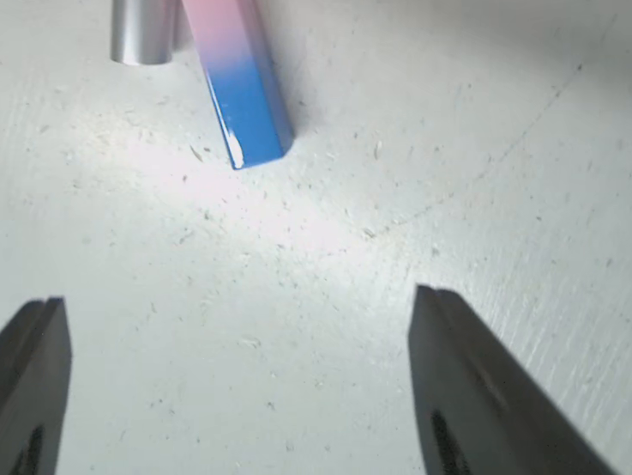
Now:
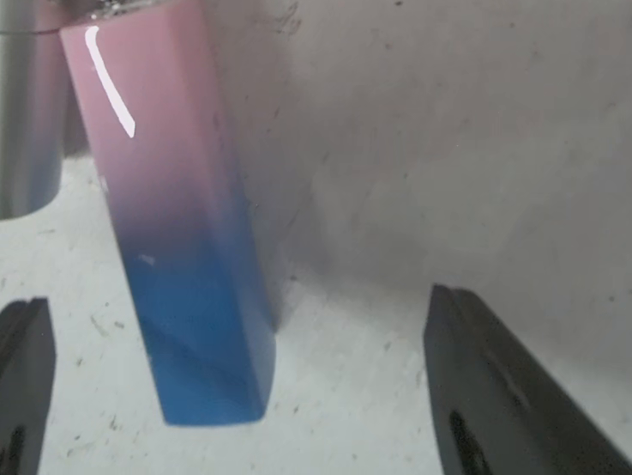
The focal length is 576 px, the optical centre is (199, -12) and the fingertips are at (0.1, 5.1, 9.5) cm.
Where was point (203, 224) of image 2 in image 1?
[245, 54]
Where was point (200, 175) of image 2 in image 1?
[241, 27]
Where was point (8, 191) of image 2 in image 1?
[149, 48]
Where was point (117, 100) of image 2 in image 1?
out of view
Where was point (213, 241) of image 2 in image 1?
[250, 60]
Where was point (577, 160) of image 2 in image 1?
[438, 10]
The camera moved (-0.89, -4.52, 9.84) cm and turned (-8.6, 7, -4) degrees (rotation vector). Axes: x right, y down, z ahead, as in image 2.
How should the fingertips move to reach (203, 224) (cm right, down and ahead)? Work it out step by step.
Same point in image 1: (245, 54)
Lens distortion: small
With the camera's turn undone = (245, 54) rotated by (8.6, -7, 4) degrees = (173, -32)
Disparity in y = -32 - 224 = -256 px
Pixels from centre = -32 - (-12) = -20 px
Depth = (focal length * move down - pixels from centre * move ahead) / disparity = (576 * (-4.52) - (-20) * 9.84) / (-256) = (-2603.52 - (-196.8)) / (-256) = -2406.72 / (-256) = 9.4 cm
Right of the camera ~ 0.0 cm
Down from the camera ~ 3.6 cm
Offset = (right, down, depth) - fingertips = (0.0, 3.6, 9.4) - (0.1, 5.1, 9.5) = (-0.1, -1.5, -0.1) cm
Between the fingers? maybe
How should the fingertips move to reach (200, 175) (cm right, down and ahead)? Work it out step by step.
Same point in image 1: (241, 27)
Lens distortion: small
With the camera's turn undone = (241, 27) rotated by (8.6, -7, 4) degrees = (171, -59)
Disparity in y = -59 - 175 = -234 px
Pixels from centre = -59 - (-12) = -47 px
Depth = (focal length * move down - pixels from centre * move ahead) / disparity = (576 * (-4.52) - (-47) * 9.84) / (-234) = (-2603.52 - (-462.48)) / (-234) = -2141.04 / (-234) = 9.1 cm
Right of the camera ~ 0.0 cm
Down from the camera ~ 2.8 cm
Offset = (right, down, depth) - fingertips = (0.0, 2.8, 9.1) - (0.1, 5.1, 9.5) = (-0.1, -2.3, -0.4) cm
Between the fingers? no
